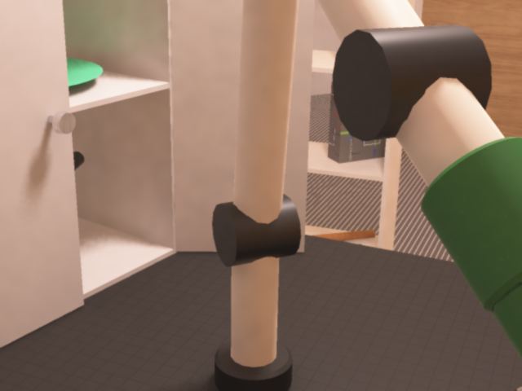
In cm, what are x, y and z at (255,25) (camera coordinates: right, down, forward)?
(-0.5, -14.5, 64.8)

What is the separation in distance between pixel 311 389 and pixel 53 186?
373 mm

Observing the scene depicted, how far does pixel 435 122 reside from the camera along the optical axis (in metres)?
0.410

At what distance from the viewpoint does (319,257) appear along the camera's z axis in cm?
111.8

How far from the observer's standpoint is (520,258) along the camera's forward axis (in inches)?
14.26

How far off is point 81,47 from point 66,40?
0.104 ft

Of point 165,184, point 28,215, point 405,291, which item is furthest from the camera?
point 165,184

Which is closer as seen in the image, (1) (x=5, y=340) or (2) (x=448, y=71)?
(2) (x=448, y=71)

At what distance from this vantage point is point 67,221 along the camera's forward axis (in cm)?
91.2

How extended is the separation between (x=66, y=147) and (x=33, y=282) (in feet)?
0.535

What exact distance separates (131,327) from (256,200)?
0.300 m

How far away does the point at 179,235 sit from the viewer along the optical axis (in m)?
1.113

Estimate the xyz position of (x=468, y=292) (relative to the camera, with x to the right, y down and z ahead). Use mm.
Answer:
(279, 131, 1023)

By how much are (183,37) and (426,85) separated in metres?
0.644

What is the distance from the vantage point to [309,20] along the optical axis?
1.009 meters

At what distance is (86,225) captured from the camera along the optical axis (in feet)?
3.927

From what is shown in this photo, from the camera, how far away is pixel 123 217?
1163mm

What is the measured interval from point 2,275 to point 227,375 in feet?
0.919

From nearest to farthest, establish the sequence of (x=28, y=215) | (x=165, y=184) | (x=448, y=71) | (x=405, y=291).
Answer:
(x=448, y=71), (x=28, y=215), (x=405, y=291), (x=165, y=184)

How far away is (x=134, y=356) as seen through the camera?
2.833ft

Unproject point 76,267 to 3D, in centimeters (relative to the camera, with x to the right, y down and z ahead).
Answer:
(-22.9, 8.9, 94.1)

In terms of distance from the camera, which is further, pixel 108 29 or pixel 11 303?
pixel 108 29
